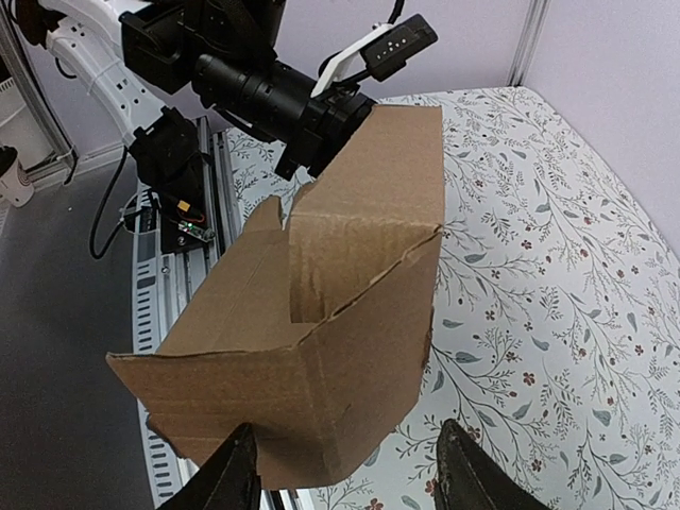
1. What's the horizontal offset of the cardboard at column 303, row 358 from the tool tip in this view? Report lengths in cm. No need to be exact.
Left: 1 centimeter
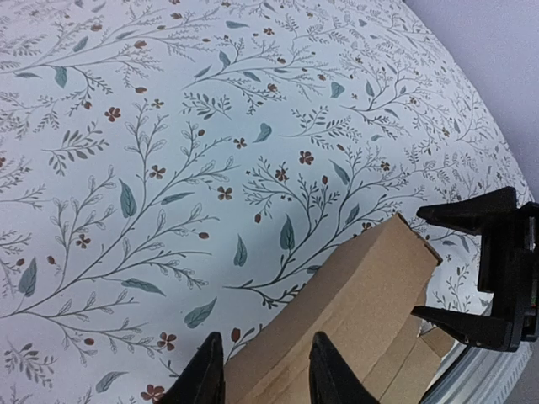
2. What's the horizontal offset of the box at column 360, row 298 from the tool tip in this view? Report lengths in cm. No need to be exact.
Right: 5 centimeters
